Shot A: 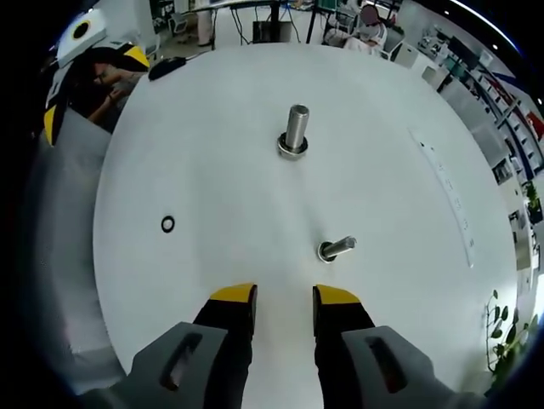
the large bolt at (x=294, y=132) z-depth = 17.1 centimeters
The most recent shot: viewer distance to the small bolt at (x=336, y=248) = 13.2 centimeters
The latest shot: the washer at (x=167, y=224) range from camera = 16.7 centimeters
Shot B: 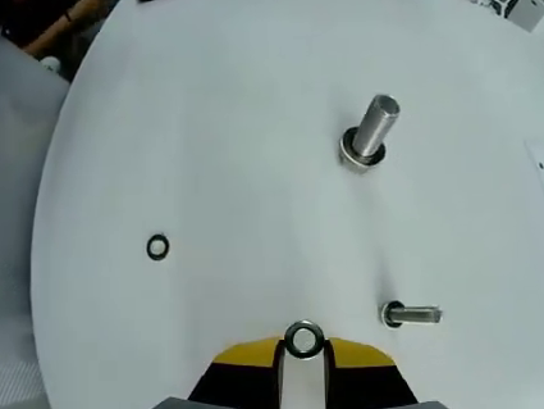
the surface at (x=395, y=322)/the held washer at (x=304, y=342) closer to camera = the held washer at (x=304, y=342)
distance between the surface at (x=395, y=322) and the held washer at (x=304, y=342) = 7.0 centimeters
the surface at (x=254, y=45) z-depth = 25.7 centimeters
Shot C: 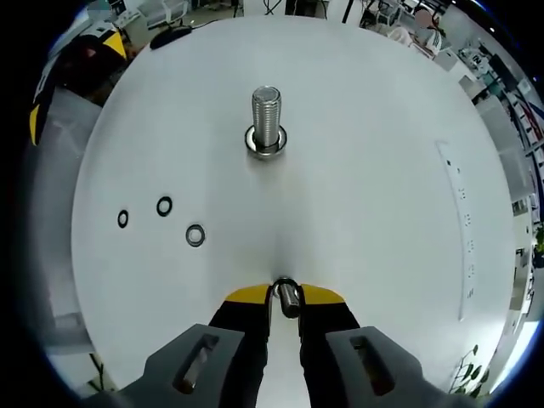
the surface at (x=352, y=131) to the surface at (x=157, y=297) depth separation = 4.8 centimeters
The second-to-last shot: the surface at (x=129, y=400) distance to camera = 13.9 centimeters
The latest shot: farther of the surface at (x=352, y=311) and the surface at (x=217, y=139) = the surface at (x=217, y=139)
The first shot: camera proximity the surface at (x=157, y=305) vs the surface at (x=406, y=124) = the surface at (x=157, y=305)
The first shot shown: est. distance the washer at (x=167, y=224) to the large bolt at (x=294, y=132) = 16.4 centimeters
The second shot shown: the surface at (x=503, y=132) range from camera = 22.7 centimeters
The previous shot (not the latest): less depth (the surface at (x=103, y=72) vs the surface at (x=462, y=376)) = the surface at (x=462, y=376)
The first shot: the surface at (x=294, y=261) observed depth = 16.4 centimeters
